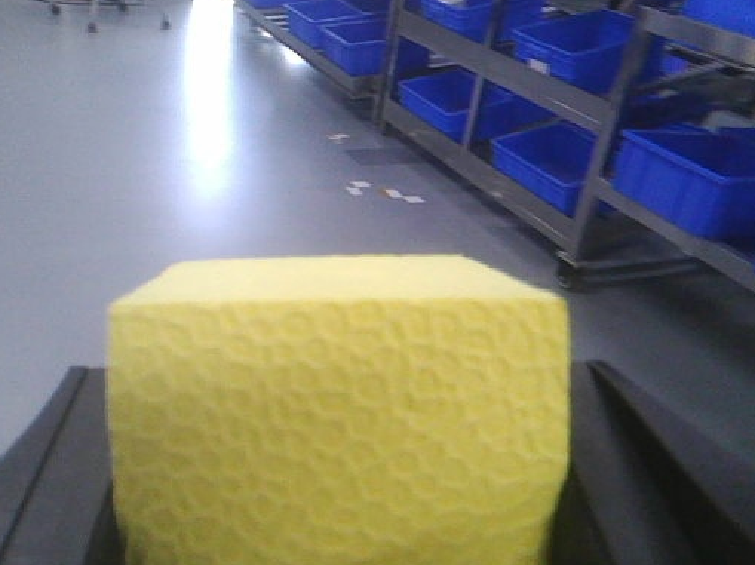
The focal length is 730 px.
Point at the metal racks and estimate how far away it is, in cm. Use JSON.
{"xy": [576, 106], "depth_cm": 228.5}
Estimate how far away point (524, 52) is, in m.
2.495
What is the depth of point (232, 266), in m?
0.095
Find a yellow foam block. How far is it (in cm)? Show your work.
Position in the image: (338, 424)
Endpoints: (109, 424), (568, 424)
Apparent span = 568 - 109 = 459 px
Real span ≈ 5.2 cm
Depth = focal length × real span / apparent span = 730 × 5.2 / 459 = 8.3 cm
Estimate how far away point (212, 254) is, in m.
2.185
